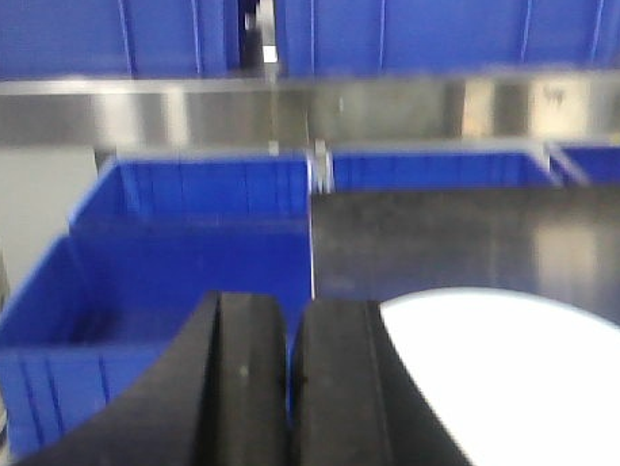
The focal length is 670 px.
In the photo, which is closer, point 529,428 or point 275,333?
point 275,333

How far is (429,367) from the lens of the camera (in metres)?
0.373

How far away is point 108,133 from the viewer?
59.2 cm

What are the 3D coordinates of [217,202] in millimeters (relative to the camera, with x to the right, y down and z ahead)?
(-214, -68, 1514)

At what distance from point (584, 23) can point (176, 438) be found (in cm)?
63.0

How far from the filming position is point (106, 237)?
1.144 meters

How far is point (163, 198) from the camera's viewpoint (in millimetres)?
1504

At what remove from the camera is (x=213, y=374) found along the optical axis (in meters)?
0.095

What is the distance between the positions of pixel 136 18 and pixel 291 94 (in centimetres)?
15.6

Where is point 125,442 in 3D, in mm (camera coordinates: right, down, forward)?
(-20, 23, 73)

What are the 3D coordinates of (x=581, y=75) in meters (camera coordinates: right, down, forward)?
(0.235, -0.137, 0.586)

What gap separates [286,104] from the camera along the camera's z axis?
588 mm

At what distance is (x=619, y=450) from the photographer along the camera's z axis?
0.327 metres

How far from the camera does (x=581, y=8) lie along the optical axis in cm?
60.2

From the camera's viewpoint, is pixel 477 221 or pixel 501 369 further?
pixel 477 221

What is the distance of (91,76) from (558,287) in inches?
17.01

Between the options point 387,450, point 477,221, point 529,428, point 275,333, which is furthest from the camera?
point 477,221

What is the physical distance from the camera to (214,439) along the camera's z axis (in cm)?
8.6

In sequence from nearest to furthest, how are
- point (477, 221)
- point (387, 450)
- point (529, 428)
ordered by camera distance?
1. point (387, 450)
2. point (529, 428)
3. point (477, 221)

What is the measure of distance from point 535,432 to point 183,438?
0.996 feet

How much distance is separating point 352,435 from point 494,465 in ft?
0.893

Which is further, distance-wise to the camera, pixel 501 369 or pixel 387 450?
pixel 501 369

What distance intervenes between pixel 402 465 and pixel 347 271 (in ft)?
1.385
